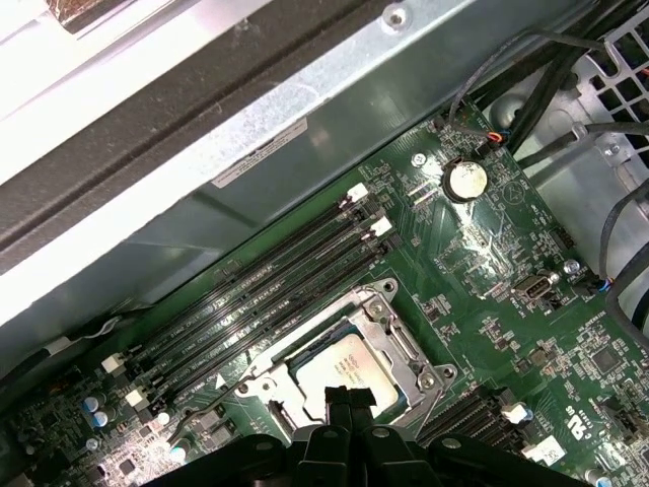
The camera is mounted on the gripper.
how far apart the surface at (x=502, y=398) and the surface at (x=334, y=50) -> 189 millimetres
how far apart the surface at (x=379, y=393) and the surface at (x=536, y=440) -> 92 millimetres
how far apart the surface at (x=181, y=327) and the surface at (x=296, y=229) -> 80 millimetres
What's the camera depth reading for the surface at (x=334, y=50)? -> 66 millimetres
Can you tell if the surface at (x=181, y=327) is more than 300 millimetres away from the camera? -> No
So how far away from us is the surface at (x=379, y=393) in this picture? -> 204 millimetres
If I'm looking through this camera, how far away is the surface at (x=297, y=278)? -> 212 millimetres
